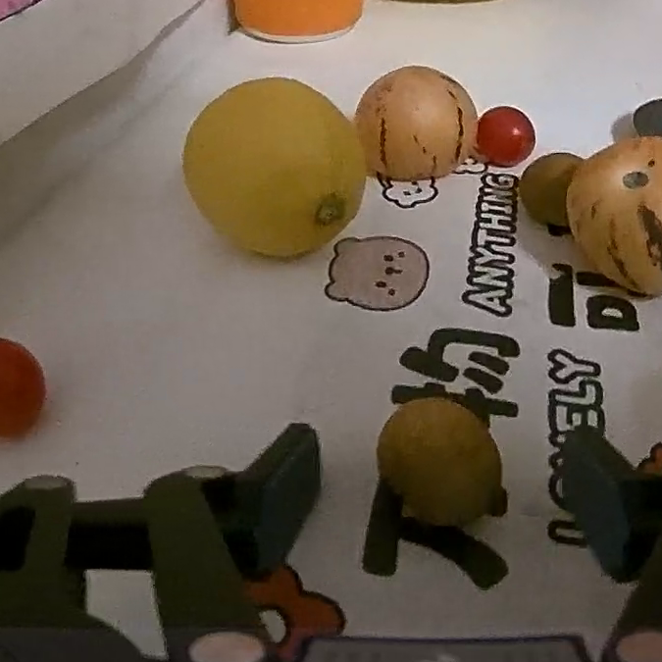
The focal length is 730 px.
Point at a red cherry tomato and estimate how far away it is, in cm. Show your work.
Pixel: (507, 134)
Opposite edges: (506, 107), (506, 167)
Apparent span = 167 - 107 = 60 px
True span ≈ 2.4 cm
Depth = focal length × true span / apparent span = 730 × 2.4 / 60 = 29.2 cm
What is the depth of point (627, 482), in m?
0.107
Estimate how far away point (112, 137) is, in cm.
28.9
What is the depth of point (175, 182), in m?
0.265
